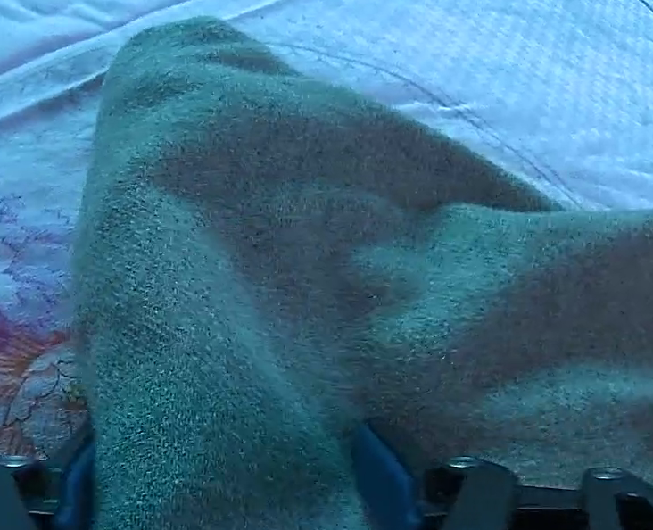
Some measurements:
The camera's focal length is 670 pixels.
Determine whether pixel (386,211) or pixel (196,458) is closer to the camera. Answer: pixel (196,458)
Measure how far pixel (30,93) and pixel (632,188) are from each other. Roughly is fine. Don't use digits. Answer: twenty-six centimetres
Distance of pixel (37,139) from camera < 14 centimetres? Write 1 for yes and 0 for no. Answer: 0
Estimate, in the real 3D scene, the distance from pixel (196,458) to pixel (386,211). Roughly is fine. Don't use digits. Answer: eight centimetres
